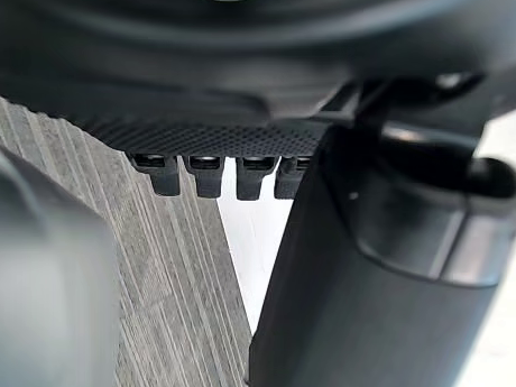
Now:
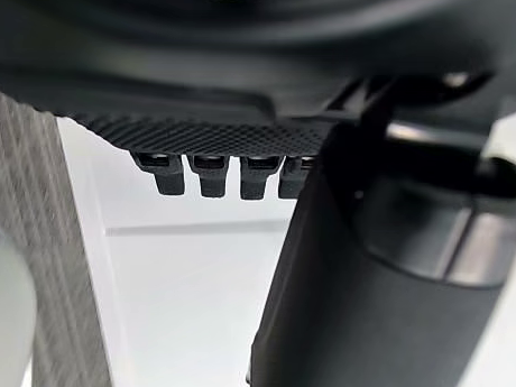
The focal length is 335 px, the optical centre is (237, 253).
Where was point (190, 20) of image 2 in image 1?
on the gripper
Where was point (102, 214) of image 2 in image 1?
hidden
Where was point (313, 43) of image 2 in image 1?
on the gripper
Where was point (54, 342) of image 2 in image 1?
[197, 260]
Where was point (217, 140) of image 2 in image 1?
on the gripper
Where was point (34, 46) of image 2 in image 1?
on the gripper
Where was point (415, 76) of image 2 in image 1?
on the gripper
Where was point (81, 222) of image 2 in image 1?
hidden
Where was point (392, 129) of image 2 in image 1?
on the gripper
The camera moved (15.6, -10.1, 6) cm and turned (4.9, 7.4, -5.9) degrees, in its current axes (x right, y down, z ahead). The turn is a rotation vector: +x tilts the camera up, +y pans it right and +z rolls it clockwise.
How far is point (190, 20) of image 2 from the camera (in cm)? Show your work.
Match in image 1: it moves with the camera, so can't triangulate
Depth: about 3.7 cm
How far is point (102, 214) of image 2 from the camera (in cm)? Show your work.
Match in image 1: hidden, so can't triangulate
Depth: about 54.3 cm
